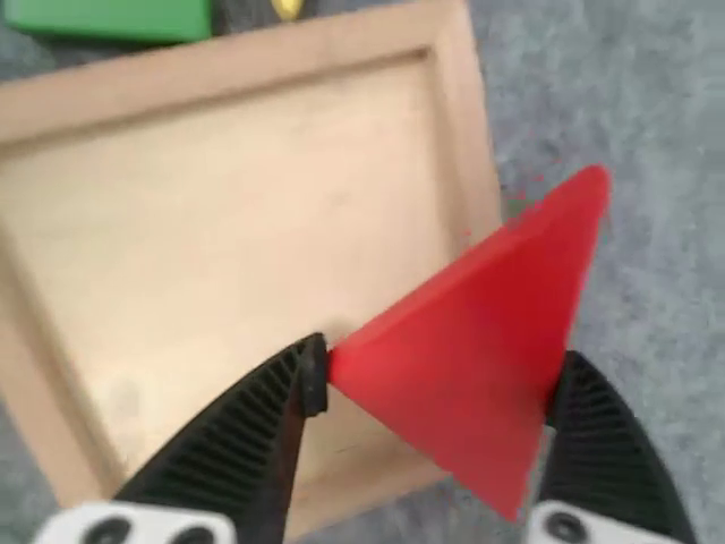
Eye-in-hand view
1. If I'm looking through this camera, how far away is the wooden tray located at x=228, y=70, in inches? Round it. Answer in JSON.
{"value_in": 4}
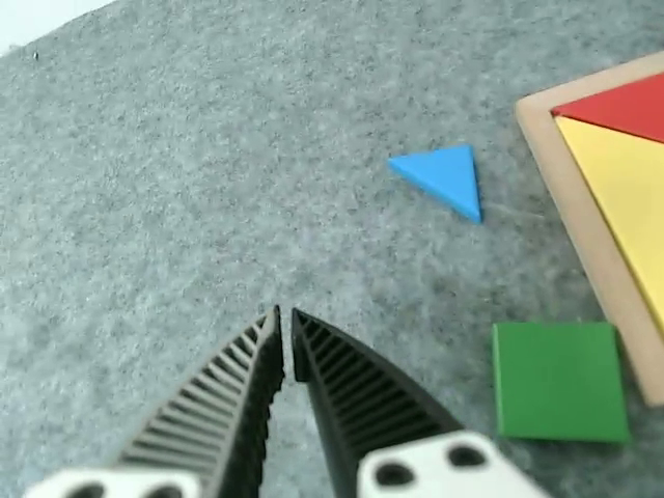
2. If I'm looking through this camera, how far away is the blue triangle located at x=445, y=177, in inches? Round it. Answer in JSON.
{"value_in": 7}
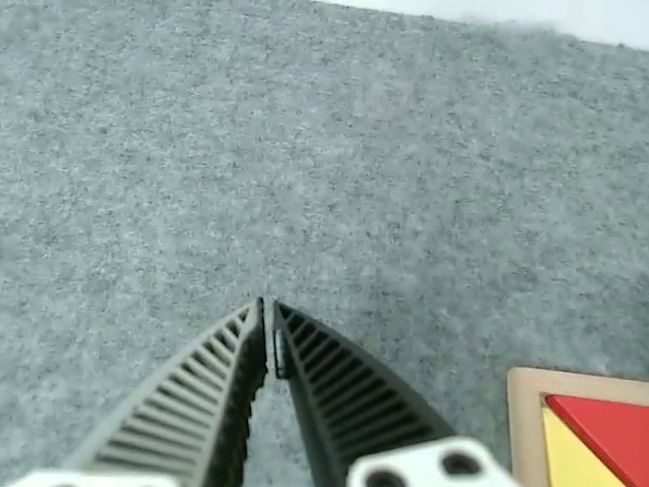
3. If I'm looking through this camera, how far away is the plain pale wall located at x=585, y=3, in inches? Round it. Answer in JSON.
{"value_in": 12}
